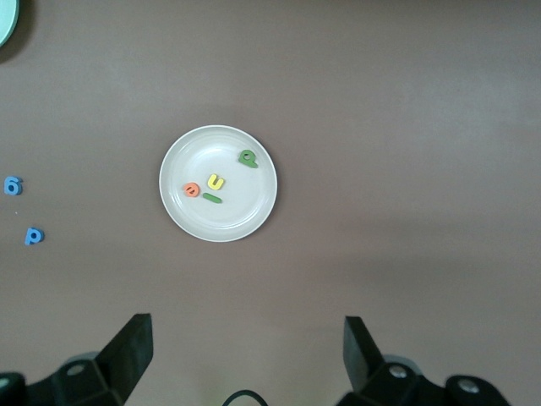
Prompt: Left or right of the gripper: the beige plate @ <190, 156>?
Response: Left

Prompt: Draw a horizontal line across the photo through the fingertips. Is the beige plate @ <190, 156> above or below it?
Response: Above

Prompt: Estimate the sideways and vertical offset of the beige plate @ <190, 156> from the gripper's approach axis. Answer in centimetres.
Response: Left: 12.6 cm, up: 9.4 cm

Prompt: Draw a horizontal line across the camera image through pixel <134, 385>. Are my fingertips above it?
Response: Yes

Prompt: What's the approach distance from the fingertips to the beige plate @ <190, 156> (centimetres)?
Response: ~41.3 cm

